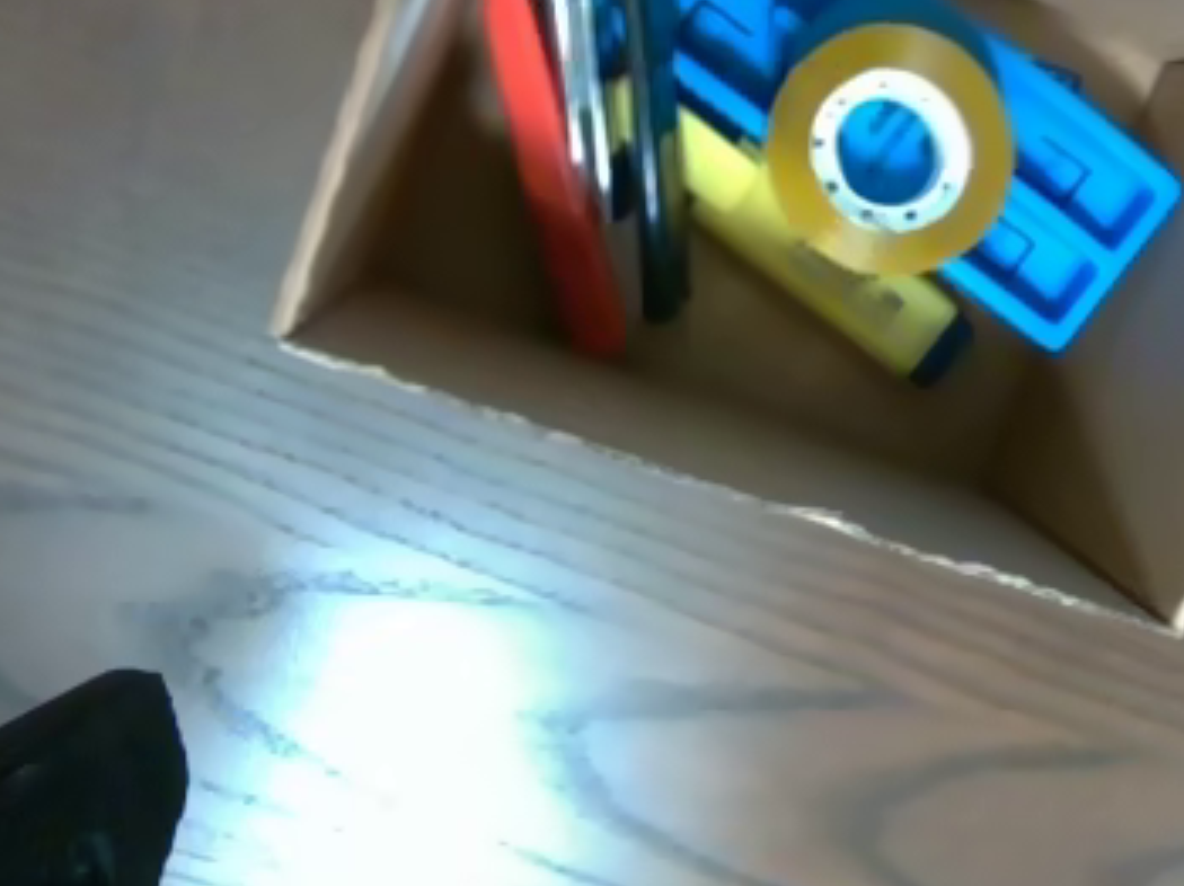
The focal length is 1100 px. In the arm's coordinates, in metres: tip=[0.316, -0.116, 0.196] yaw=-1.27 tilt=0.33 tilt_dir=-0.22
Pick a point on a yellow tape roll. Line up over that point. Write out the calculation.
Yellow tape roll: at (888, 62)
Going straight down, the gripper lands at: (573, 415)
Error right in the picture ≈ 0.070 m
Error up in the picture ≈ 0.069 m
Picture right, in the arm's axes = (cos(yaw), sin(yaw)) = (cos(-1.27), sin(-1.27)) = (0.296, -0.955)
Picture up, in the arm's axes = (-sin(yaw), cos(yaw)) = (0.955, 0.296)
Move = error right * picture right + error up * picture up = 0.070 * (0.296, -0.955) + 0.069 * (0.955, 0.296) = (0.087, -0.046) m
Goal = tip + move = (0.316, -0.116) + (0.087, -0.046) = (0.403, -0.162) m
Distance to move = sqrt(0.087^2 + (-0.046)^2) = 0.098 m
Already lined up (within 0.02 m)? 0.098 >= 0.02, so no
